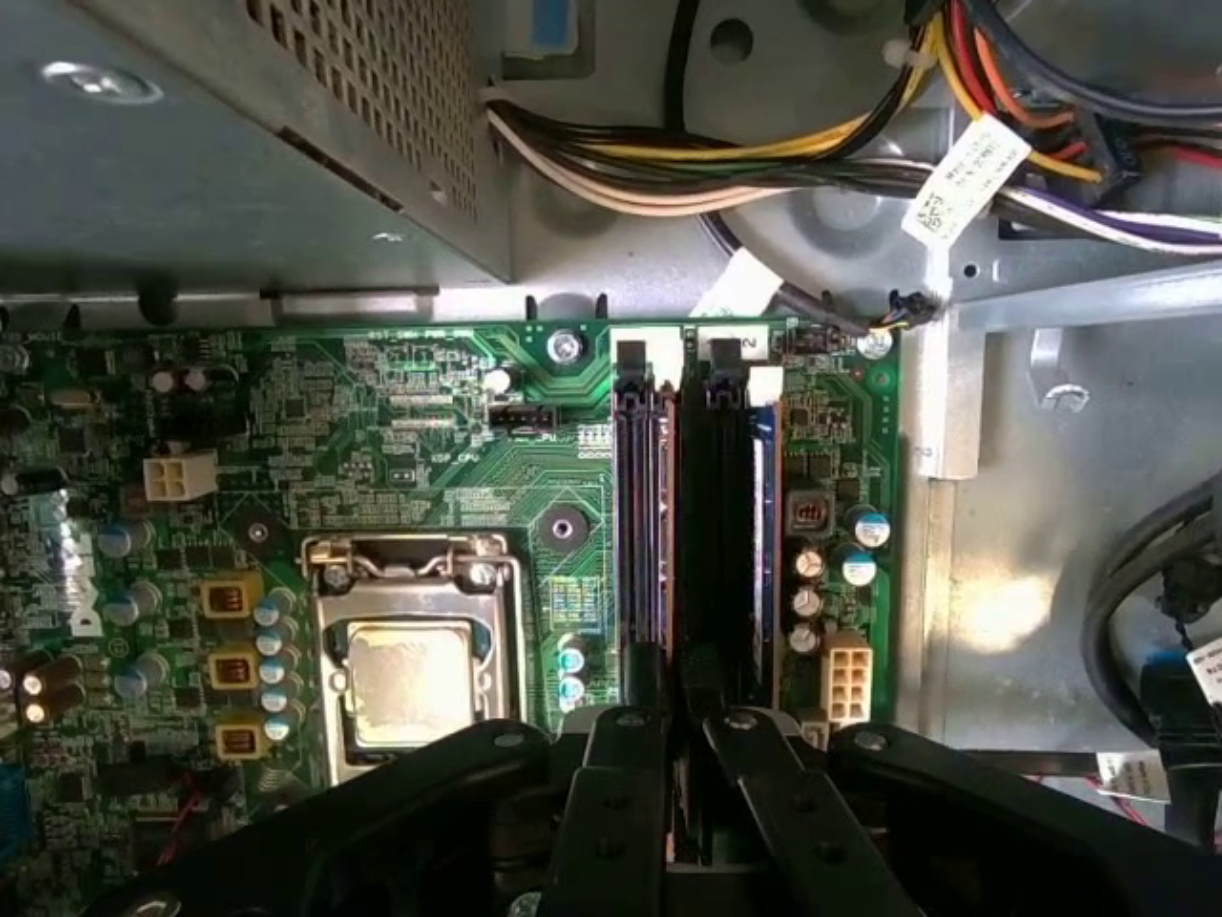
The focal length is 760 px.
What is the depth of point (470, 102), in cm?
14.0
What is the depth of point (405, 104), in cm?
9.6
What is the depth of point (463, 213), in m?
0.13
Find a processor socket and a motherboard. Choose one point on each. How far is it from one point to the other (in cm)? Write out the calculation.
Processor socket: pixel (417, 612), depth ≈ 18.2 cm
Motherboard: pixel (298, 553), depth ≈ 18.5 cm
Offset in the image plane ≈ 3.3 cm
Depth offset = 18.5 - 18.2 = 0.3 cm
Straight-line distance = √(offset in the image plane² + depth offset²) = √(3.3² + 0.3²) = 3.3 cm
